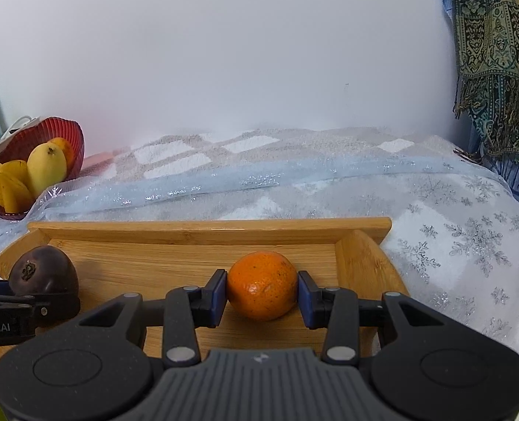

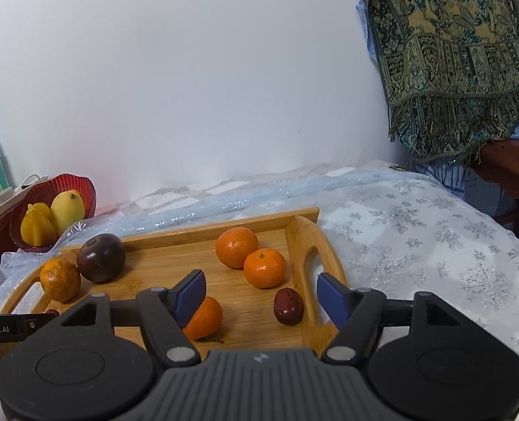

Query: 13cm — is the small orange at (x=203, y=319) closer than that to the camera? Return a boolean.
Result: false
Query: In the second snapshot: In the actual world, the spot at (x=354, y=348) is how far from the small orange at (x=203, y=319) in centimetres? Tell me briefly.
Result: That's roughly 14.6cm.
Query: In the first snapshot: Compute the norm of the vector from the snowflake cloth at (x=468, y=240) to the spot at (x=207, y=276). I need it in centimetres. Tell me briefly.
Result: Around 23.3cm.
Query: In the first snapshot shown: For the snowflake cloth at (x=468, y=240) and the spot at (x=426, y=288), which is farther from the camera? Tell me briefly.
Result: Looks like the snowflake cloth at (x=468, y=240).
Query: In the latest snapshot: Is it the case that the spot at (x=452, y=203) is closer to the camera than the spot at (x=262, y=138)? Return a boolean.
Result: true
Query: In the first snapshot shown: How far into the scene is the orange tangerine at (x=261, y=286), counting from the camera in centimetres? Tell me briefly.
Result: The orange tangerine at (x=261, y=286) sits about 12.8cm away.
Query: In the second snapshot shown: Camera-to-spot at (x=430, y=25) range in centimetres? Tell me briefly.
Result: 40.8cm or so.
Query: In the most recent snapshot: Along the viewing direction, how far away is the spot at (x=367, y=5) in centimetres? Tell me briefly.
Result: Maybe 46.4cm.
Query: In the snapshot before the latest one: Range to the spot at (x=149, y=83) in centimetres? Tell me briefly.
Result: That's 47.8cm.
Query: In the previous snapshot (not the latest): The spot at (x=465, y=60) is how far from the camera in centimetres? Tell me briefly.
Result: Somewhere near 34.4cm.
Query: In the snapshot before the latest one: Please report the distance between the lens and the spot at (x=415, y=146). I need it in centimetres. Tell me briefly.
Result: I'd say 37.8cm.
